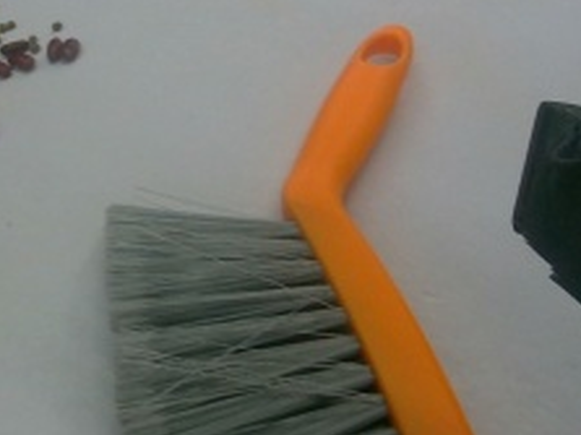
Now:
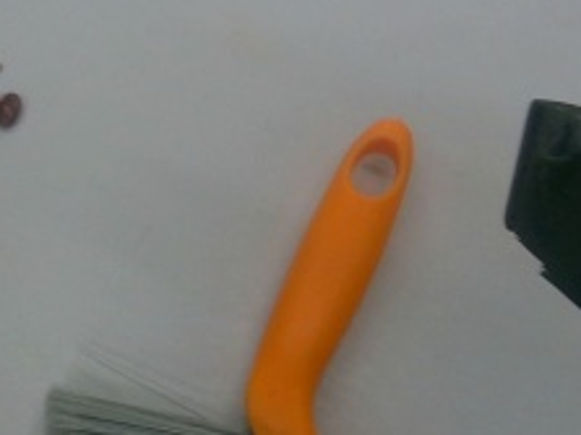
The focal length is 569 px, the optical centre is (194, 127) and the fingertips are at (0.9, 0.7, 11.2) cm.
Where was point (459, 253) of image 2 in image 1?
[465, 115]
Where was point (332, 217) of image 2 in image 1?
[348, 78]
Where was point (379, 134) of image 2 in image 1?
[384, 32]
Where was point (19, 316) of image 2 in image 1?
[79, 176]
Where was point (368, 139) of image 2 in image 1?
[376, 36]
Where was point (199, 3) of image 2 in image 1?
out of view
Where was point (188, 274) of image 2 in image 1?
[226, 142]
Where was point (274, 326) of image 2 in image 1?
[305, 148]
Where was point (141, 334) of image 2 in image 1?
[188, 180]
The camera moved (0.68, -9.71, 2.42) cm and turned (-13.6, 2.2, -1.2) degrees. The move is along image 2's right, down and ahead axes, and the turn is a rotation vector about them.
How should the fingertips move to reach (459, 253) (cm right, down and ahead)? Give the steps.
In image 1: (465, 115)
Lens distortion: small
With the camera's turn undone = (465, 115) rotated by (13.6, -2.2, 1.2) degrees = (448, -16)
Shift in y = -16 - 253 = -269 px
Pixels from centre = -16 - 127 = -143 px
Depth = (focal length * move down - pixels from centre * move ahead) / shift = (569 * (-9.71) - (-143) * 2.42) / (-269) = (-5524.99 - (-346.06)) / (-269) = -5178.93 / (-269) = 19.3 cm
Right of the camera = (x - centre x) * depth / focal length = (459 - 194) * 19.3 / 569 = 9.0 cm
Down from the camera = (y - centre y) * depth / focal length = (253 - 127) * 19.3 / 569 = 4.3 cm
Offset = (right, down, depth) - fingertips = (9.0, 4.3, 19.3) - (0.9, 0.7, 11.2) = (8.1, 3.6, 8.1) cm
Is that point where the fingertips would close? no
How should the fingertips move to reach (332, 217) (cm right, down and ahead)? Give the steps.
In image 1: (348, 78)
Lens distortion: small
With the camera's turn undone = (348, 78) rotated by (13.6, -2.2, 1.2) degrees = (334, -59)
Shift in y = -59 - 217 = -276 px
Pixels from centre = -59 - 127 = -186 px
Depth = (focal length * move down - pixels from centre * move ahead) / shift = (569 * (-9.71) - (-186) * 2.42) / (-276) = (-5524.99 - (-450.12)) / (-276) = -5074.87 / (-276) = 18.4 cm
Right of the camera = (x - centre x) * depth / focal length = (332 - 194) * 18.4 / 569 = 4.5 cm
Down from the camera = (y - centre y) * depth / focal length = (217 - 127) * 18.4 / 569 = 2.9 cm
Offset = (right, down, depth) - fingertips = (4.5, 2.9, 18.4) - (0.9, 0.7, 11.2) = (3.6, 2.2, 7.2) cm
Is that point where the fingertips would close? no
